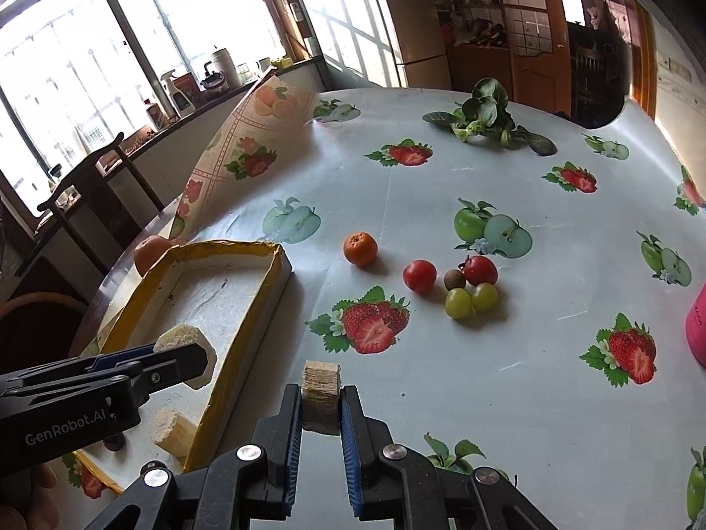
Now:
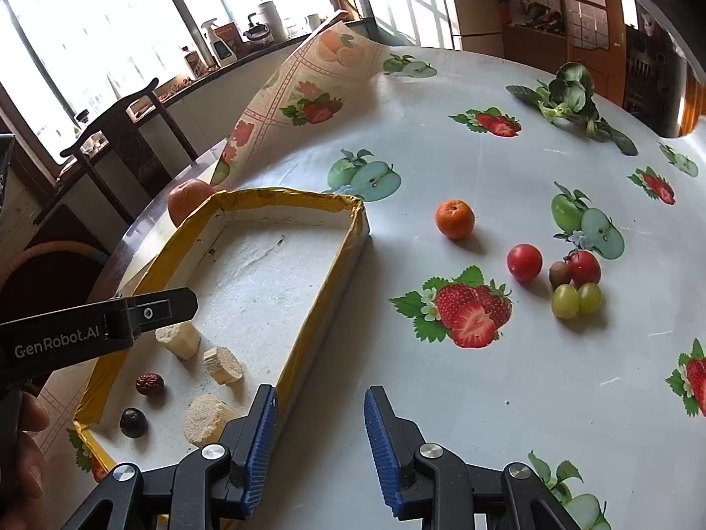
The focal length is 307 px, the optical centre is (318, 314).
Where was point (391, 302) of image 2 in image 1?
[307, 324]
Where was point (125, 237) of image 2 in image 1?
[101, 288]
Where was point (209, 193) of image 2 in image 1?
[166, 247]
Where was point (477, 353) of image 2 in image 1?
[376, 357]
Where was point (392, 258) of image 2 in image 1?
[310, 288]
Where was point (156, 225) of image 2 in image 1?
[128, 274]
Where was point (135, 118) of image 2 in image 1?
[104, 172]
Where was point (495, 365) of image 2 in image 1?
[391, 365]
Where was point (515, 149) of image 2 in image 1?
[423, 175]
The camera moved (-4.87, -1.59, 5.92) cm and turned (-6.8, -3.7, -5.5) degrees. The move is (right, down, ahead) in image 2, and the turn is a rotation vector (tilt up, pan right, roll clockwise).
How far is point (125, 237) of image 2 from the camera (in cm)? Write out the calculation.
Same point in image 1: (101, 288)
Lens distortion: too large to triangulate
Estimated depth ≈ 54.4 cm
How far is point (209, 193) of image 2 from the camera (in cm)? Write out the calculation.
Same point in image 1: (166, 247)
Lens distortion: too large to triangulate
Estimated depth ≈ 35.8 cm
